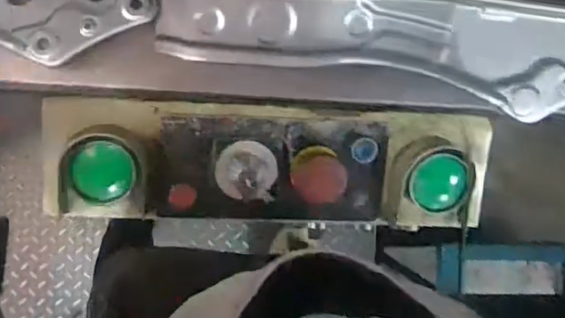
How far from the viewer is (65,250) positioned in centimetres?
81.7

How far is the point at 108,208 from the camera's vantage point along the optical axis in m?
0.654

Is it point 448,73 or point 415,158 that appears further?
point 415,158

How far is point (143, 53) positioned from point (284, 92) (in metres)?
0.156

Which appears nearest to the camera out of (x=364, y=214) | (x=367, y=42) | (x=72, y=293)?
(x=367, y=42)

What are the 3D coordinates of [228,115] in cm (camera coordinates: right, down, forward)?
(-5.9, -4.8, 64.5)

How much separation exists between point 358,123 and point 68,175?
1.039 feet

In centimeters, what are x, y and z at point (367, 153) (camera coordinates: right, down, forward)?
(9.4, -0.7, 67.3)

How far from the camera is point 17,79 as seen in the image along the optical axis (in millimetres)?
595

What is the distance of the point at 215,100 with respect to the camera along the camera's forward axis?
638 millimetres

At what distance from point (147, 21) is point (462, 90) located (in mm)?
322

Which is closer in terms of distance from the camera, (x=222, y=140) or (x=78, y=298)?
(x=222, y=140)

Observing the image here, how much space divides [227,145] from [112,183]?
5.71 inches

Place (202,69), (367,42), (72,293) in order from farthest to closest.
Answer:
(72,293) → (202,69) → (367,42)

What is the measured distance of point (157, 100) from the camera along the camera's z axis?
633mm

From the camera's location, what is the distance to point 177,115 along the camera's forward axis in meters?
0.638

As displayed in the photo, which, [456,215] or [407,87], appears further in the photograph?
[456,215]

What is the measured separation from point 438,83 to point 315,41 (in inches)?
5.49

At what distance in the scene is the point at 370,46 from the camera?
56.7 centimetres

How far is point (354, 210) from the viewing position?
68.9cm

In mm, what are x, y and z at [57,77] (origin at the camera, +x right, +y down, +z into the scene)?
(-236, -85, 610)

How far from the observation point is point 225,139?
0.653m

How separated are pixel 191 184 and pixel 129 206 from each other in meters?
0.073
